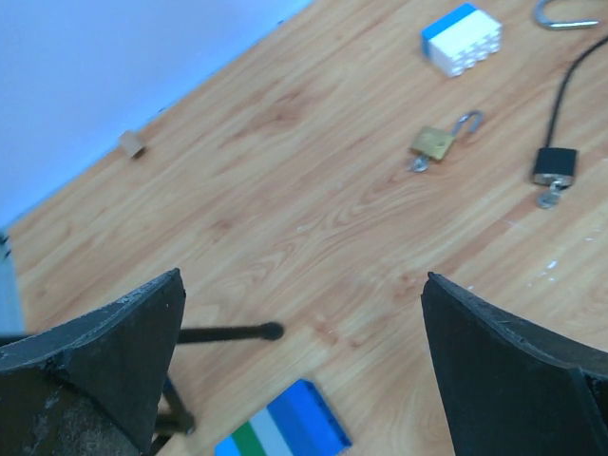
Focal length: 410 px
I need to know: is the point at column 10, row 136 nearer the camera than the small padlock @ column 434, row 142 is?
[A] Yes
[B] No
B
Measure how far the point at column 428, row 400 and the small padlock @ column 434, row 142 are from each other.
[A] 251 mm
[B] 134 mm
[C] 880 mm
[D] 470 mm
A
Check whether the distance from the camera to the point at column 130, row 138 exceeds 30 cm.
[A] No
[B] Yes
B
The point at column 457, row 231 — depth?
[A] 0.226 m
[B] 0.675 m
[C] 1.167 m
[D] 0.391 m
D
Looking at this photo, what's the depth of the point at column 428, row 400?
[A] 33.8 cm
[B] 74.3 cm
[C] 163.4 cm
A
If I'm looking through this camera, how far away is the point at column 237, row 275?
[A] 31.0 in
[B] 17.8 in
B
